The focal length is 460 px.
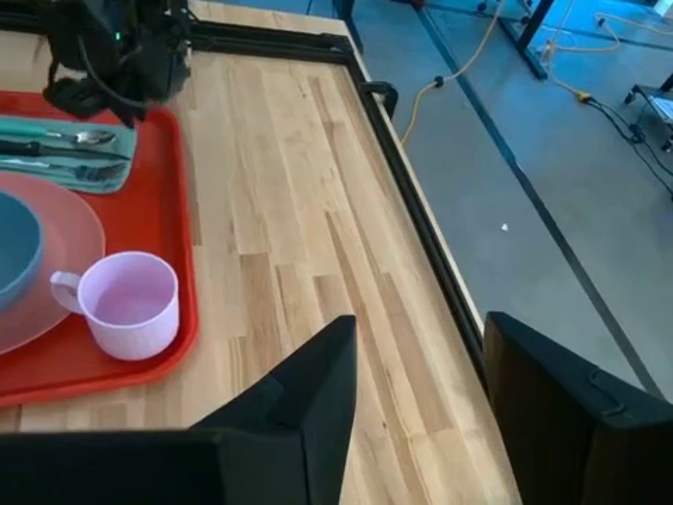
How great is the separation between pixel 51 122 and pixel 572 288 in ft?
6.655

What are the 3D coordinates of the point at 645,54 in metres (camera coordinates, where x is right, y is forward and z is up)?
(2.833, 3.901, 1.821)

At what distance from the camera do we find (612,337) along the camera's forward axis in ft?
6.127

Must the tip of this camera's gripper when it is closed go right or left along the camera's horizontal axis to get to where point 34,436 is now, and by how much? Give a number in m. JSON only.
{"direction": "left", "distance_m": 0.044}

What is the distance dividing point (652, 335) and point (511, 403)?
233.8 cm

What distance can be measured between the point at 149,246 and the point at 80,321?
12.0 centimetres

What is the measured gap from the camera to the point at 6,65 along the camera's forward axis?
71.1 cm

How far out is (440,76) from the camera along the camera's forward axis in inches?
112.35

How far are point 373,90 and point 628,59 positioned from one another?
4.031m

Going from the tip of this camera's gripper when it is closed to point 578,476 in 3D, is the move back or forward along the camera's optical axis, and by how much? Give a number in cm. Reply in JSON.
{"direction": "back", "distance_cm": 4.7}

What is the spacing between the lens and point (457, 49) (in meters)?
3.157

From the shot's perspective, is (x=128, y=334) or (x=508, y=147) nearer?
(x=128, y=334)

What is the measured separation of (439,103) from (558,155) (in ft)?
2.592

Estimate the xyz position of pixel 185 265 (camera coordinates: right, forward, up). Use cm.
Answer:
(-17.6, 55.3, -1.6)

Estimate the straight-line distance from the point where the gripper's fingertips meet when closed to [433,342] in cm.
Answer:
49.9

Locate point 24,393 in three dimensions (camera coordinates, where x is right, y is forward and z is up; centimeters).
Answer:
(-28.8, 44.4, -13.1)

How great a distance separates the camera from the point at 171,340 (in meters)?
0.484

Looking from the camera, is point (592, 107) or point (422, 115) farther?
point (592, 107)

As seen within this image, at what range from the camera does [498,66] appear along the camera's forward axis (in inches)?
124.16

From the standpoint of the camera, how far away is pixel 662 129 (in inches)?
119.26

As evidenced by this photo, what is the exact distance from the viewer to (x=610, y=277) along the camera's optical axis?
210.0 cm

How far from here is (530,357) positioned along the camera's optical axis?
0.076 metres

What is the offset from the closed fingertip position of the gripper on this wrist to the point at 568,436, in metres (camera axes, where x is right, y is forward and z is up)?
(0.014, -0.044, -0.008)

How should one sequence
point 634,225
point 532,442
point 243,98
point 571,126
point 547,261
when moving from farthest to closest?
point 571,126 → point 634,225 → point 547,261 → point 243,98 → point 532,442

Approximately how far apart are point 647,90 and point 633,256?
5.393 feet

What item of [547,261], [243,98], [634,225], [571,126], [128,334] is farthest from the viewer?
[571,126]

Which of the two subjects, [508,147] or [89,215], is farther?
[508,147]
